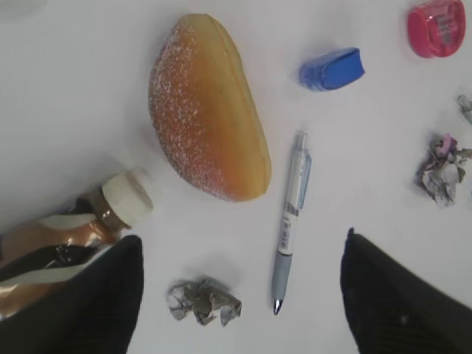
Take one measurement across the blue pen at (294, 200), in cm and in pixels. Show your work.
Real size ≈ 15.1 cm
Edges: (277, 314), (305, 134)
Size in pixels = √((305 - 277)² + (314 - 134)²) = 182 px
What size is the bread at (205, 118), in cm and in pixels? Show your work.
Real size ≈ 10.6 cm
Edges: (175, 24), (231, 200)
Size in pixels = √((231 - 175)² + (200 - 24)²) = 185 px
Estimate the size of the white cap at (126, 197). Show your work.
Real size ≈ 3.2 cm
Edges: (112, 178), (142, 219)
Size in pixels = √((142 - 112)² + (219 - 178)²) = 51 px
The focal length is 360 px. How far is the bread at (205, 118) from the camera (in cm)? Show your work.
Depth = focal length · real size / size in pixels = 360 · 10.6 / 185 = 20.6 cm
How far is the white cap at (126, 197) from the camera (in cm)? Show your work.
Depth = focal length · real size / size in pixels = 360 · 3.2 / 51 = 22.6 cm
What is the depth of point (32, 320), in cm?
7.2
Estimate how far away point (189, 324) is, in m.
0.291
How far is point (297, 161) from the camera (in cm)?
27.1
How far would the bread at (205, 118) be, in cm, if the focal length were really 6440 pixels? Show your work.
Depth = focal length · real size / size in pixels = 6440 · 10.6 / 185 = 369.0 cm
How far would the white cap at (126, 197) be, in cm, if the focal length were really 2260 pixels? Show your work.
Depth = focal length · real size / size in pixels = 2260 · 3.2 / 51 = 141.8 cm
